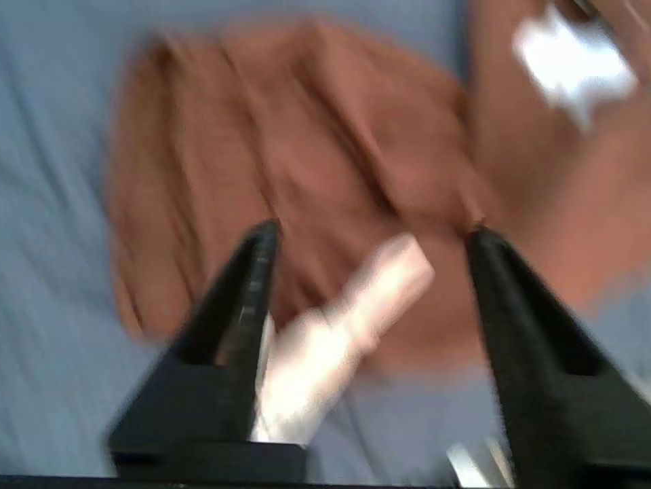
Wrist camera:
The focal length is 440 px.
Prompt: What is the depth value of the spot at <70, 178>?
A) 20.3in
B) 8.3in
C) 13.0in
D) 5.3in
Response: B) 8.3in

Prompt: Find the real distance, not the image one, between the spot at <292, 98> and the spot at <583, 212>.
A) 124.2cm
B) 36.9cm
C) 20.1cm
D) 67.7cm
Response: C) 20.1cm

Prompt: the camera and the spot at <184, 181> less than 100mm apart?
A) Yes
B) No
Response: B) No

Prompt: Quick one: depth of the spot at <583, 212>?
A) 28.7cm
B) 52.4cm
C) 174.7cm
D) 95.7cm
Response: A) 28.7cm

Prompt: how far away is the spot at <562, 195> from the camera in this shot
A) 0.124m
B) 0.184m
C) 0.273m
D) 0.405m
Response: C) 0.273m

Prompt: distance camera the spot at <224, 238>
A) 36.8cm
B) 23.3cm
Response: B) 23.3cm

